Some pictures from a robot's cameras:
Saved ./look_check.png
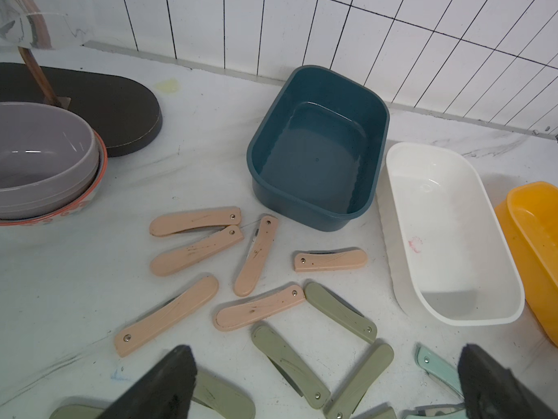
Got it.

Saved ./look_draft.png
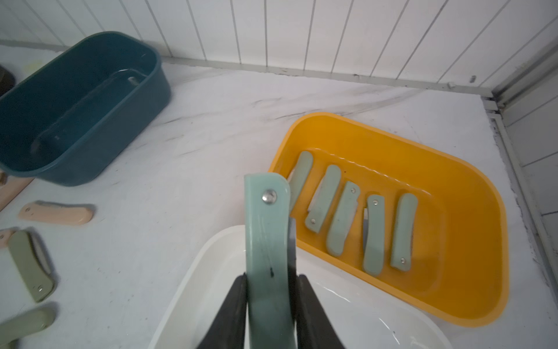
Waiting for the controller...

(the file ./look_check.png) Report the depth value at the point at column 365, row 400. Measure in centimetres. Approximately 28.8 centimeters.
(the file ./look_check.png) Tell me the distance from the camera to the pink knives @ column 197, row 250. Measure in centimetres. Estimated at 32.5 centimeters.
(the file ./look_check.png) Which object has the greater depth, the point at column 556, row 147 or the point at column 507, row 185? The point at column 556, row 147 sits farther back.
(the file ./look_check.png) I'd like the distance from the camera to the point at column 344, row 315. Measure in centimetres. Roughly 31.5 centimeters from the viewpoint.
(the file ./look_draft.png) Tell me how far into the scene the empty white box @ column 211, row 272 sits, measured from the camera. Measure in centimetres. 21.8 centimeters.
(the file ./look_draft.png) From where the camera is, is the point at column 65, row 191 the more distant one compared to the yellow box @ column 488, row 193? Yes.
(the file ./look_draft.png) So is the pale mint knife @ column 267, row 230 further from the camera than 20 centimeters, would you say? No.
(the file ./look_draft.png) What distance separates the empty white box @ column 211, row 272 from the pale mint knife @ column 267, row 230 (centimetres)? Just about 16.2 centimeters.
